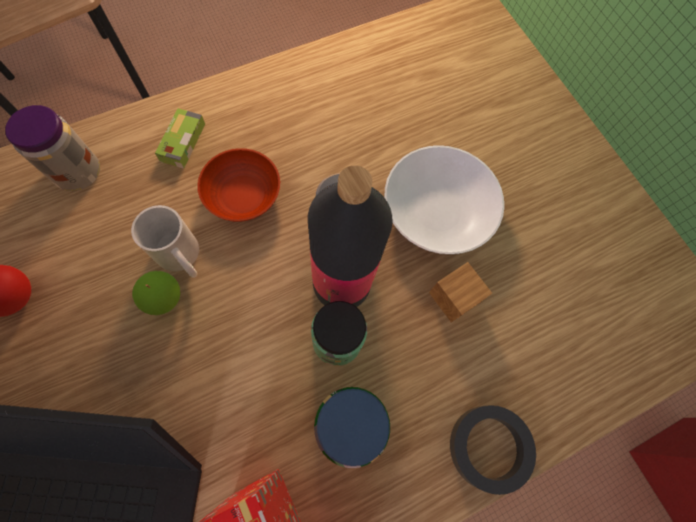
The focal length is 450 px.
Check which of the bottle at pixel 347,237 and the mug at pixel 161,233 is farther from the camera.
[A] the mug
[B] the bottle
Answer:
A
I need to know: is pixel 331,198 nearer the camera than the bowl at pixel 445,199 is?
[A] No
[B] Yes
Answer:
B
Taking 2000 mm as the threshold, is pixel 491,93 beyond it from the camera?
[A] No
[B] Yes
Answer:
A
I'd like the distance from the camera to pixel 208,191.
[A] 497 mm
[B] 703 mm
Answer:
B
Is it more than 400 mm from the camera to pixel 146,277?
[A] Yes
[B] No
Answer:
A
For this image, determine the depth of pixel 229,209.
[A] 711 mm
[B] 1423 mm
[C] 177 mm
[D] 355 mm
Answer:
A
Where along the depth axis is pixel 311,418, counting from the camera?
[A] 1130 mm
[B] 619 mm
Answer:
B
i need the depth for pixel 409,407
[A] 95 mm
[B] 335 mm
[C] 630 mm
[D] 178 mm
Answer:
C
